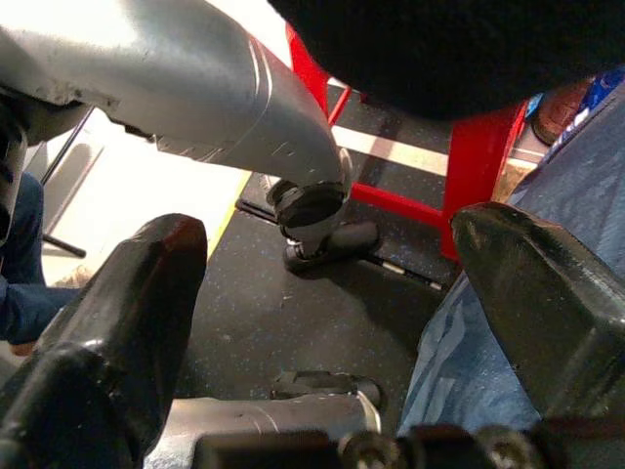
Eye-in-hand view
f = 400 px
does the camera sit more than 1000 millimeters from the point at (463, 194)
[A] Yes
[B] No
[B]
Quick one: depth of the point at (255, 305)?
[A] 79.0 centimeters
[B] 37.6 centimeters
[A]
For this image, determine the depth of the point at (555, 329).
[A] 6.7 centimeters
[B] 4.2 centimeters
[A]
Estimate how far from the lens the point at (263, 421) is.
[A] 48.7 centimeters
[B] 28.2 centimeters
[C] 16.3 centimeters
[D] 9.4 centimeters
[B]
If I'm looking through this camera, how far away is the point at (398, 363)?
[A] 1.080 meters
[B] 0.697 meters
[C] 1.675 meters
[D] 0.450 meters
[B]
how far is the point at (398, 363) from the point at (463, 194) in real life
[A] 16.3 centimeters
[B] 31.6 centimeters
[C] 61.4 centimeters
[B]
